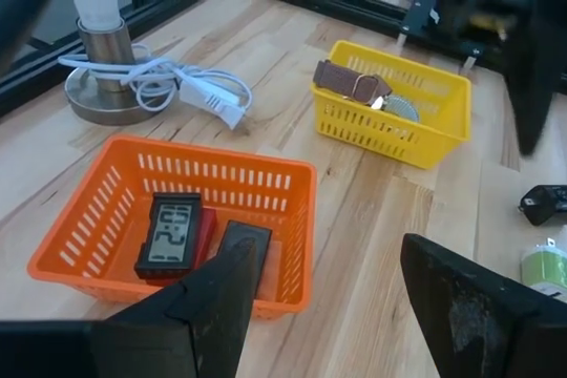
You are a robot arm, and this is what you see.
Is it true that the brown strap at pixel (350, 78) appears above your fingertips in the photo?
yes
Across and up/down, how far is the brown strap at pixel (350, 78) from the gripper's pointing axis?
right: 3.3 centimeters and up: 4.8 centimeters
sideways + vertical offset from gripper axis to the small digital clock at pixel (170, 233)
left: 10.1 centimeters and down: 5.0 centimeters
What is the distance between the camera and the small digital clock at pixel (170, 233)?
about 23.3 centimeters
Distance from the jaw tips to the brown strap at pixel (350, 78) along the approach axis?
about 23.5 centimeters
